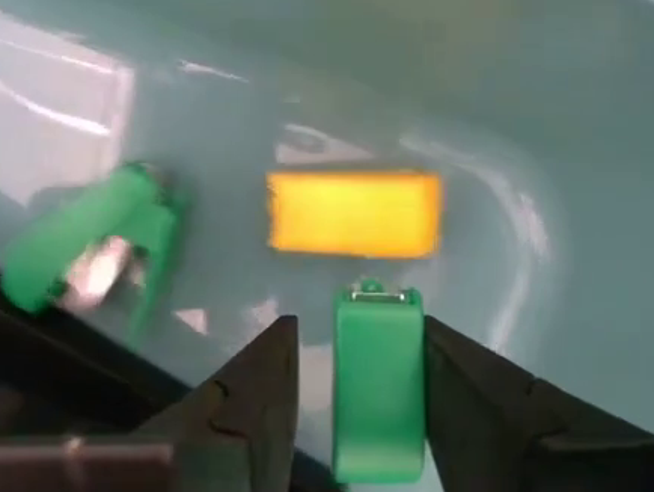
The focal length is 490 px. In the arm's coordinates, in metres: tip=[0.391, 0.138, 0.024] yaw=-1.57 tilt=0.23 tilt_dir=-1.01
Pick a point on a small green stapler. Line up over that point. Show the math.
Small green stapler: pixel (377, 378)
Where the gripper would land: (351, 332)
Error right in the image ≈ -0.001 m
Error up in the image ≈ -0.001 m
Image right, in the arm's axes = (cos(yaw), sin(yaw)) = (cos(-1.57), sin(-1.57)) = (0.001, -1.000)
Image up, in the arm's axes = (-sin(yaw), cos(yaw)) = (1.000, 0.001)
Move = error right * image right + error up * image up = -0.001 * (0.001, -1.000) + (-0.001) * (1.000, 0.001) = (-0.001, 0.001) m
Goal = tip + move = (0.391, 0.138) + (-0.001, 0.001) = (0.390, 0.139) m
Length of the move = sqrt((-0.001)^2 + 0.001^2) = 0.001 m
Lined up to begin with (within 0.02 m)? 0.001 < 0.02, so yes
